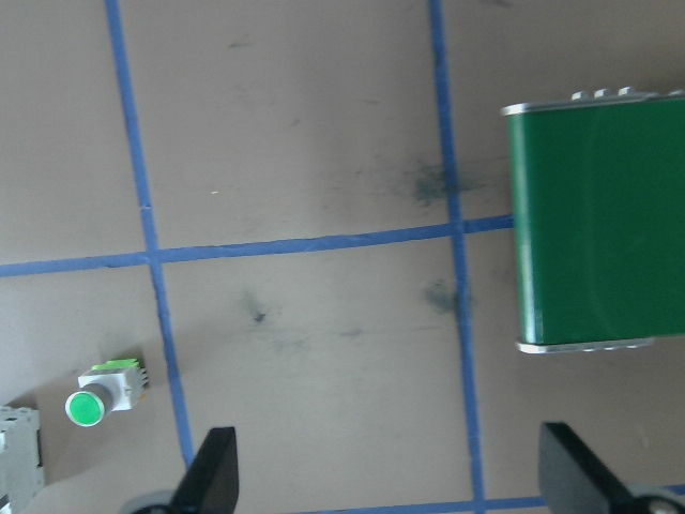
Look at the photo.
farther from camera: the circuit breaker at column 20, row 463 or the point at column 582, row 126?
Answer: The circuit breaker at column 20, row 463 is farther.
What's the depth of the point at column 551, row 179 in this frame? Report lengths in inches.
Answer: Depth: 12.3 in.
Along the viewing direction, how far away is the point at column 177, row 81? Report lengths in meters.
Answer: 0.378 m from the camera.
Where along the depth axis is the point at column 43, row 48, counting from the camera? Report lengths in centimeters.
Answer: 37.8 cm.
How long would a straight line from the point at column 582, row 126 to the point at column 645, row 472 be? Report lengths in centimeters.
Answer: 29.9 cm
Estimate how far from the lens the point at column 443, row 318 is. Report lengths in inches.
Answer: Roughly 15.6 in from the viewpoint.
